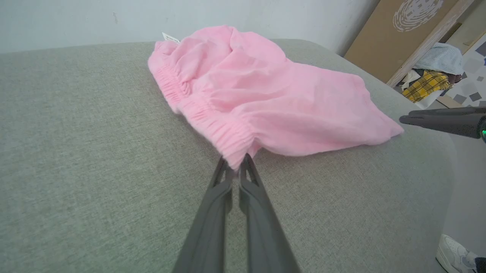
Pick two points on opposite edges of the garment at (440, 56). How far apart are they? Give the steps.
Physical size ≈ 13.3 cm
Edges: (438, 71), (442, 43)
Size in pixels = sqrt((442 - 438)^2 + (71 - 43)^2) = 28 px
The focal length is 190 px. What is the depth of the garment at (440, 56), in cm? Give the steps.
Distance from the camera = focal length * physical size / size in pixels = 190 * 13.3 / 28 = 90.2 cm
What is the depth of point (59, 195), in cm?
11.1
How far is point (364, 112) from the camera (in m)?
0.26
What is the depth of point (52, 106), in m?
0.15
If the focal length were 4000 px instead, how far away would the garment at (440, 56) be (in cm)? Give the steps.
Distance from the camera = focal length * physical size / size in pixels = 4000 * 13.3 / 28 = 1900.0 cm
